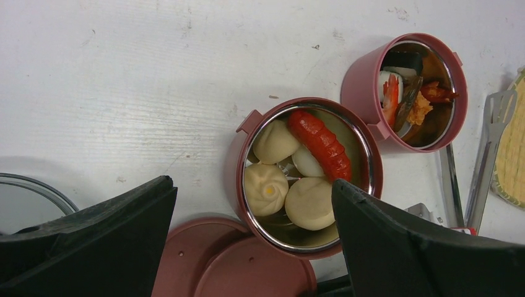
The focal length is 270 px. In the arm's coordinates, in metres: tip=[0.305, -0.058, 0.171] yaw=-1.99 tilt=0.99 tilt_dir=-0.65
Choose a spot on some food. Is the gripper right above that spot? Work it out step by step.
Food: pixel (265, 179)
Going straight down, the gripper lands at: (211, 174)
Gap right in the picture: about 0.051 m
Gap up in the picture: about -0.004 m
Picture right, in the arm's axes = (cos(yaw), sin(yaw)) = (cos(-1.99), sin(-1.99)) = (-0.407, -0.913)
Picture up, in the arm's axes = (-sin(yaw), cos(yaw)) = (0.913, -0.407)
Move = gap right * picture right + gap up * picture up = 0.051 * (-0.407, -0.913) + (-0.004) * (0.913, -0.407) = (-0.024, -0.045) m
Target = tip + move = (0.305, -0.058) + (-0.024, -0.045) = (0.281, -0.103) m
Distance to move = sqrt((-0.024)^2 + (-0.045)^2) = 0.051 m
Lined up (within 0.02 m)? 0.051 >= 0.02, so no
